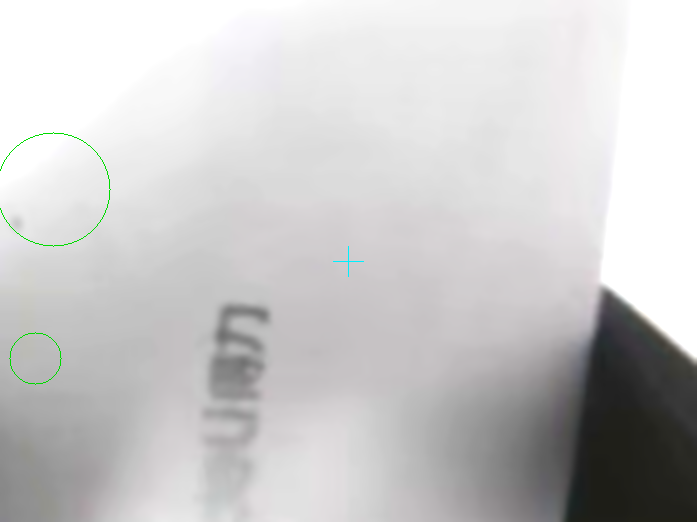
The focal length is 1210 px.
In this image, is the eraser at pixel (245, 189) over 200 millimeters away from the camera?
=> no
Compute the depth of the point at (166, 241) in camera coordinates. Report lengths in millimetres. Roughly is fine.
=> 104 millimeters
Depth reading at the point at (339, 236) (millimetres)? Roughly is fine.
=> 106 millimeters
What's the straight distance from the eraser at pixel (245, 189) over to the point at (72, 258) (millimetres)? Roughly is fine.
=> 16 millimeters
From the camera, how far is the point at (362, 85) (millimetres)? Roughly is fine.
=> 102 millimeters
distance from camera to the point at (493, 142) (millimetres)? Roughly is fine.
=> 106 millimeters
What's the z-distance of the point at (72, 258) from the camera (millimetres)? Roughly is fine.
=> 104 millimeters
